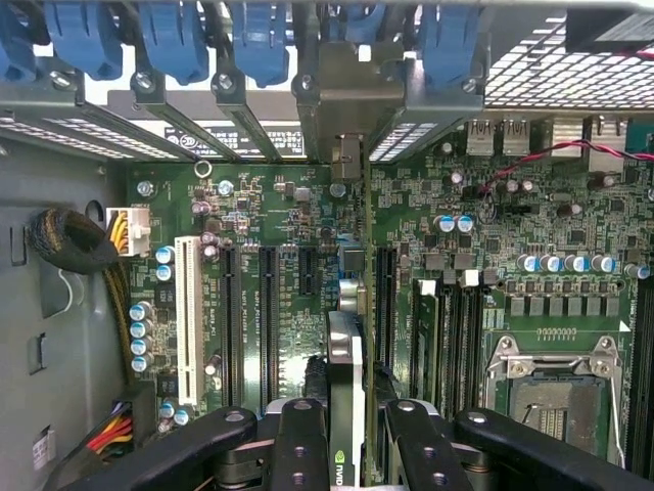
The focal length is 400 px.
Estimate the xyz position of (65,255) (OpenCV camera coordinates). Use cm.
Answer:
(-9.7, 0.2, 14.9)

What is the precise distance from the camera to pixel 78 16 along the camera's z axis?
3.27 inches

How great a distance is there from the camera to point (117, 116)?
11.8 cm

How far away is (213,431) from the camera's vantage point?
9.4 cm

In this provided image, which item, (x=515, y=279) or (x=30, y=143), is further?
(x=515, y=279)

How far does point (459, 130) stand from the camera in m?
0.195

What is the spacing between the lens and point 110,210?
0.612ft

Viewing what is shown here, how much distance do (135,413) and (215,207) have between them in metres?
0.110

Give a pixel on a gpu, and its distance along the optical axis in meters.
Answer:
(346, 358), 0.129 meters

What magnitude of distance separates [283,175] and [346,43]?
0.117 m

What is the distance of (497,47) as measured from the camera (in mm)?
111

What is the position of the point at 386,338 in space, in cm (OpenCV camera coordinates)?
(3.2, 4.7, 21.4)

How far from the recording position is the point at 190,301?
8.01 inches

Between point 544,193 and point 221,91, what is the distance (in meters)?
0.181

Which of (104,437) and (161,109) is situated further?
(104,437)

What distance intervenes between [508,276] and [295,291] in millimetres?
114

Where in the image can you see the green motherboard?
(287, 215)

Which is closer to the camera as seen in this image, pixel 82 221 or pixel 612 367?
pixel 82 221

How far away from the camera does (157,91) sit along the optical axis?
3.94 inches
